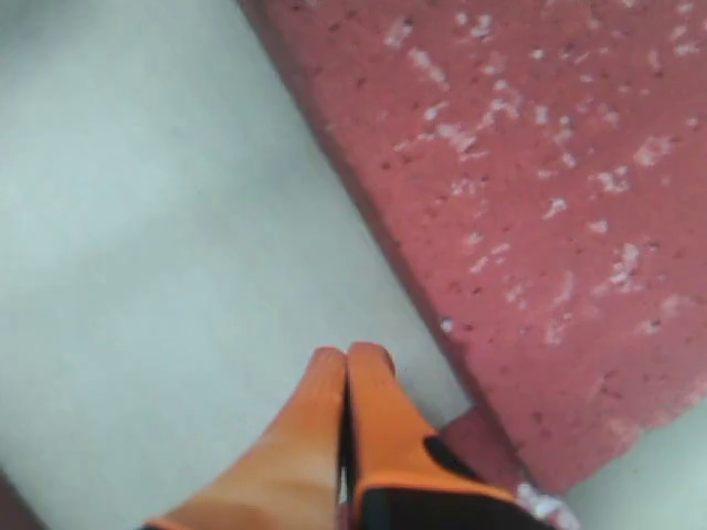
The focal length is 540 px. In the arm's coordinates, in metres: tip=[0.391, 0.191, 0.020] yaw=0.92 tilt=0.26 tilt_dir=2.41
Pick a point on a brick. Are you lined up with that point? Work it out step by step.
Brick: at (529, 188)
Where the gripper would land: (345, 341)
Error right in the picture ≈ 0.034 m
Error up in the picture ≈ 0.044 m
Picture right, in the arm's axes = (cos(yaw), sin(yaw)) = (cos(0.92), sin(0.92)) = (0.606, 0.796)
Picture up, in the arm's axes = (-sin(yaw), cos(yaw)) = (-0.796, 0.606)
Move = error right × picture right + error up × picture up = 0.034 × (0.606, 0.796) + 0.044 × (-0.796, 0.606) = (-0.014, 0.054) m
Goal = tip + move = (0.391, 0.191) + (-0.014, 0.054) = (0.377, 0.245) m
Length of the move = √((-0.014)² + 0.054²) = 0.056 m
Lined up (within 0.02 m)? 0.056 ≥ 0.02, so no
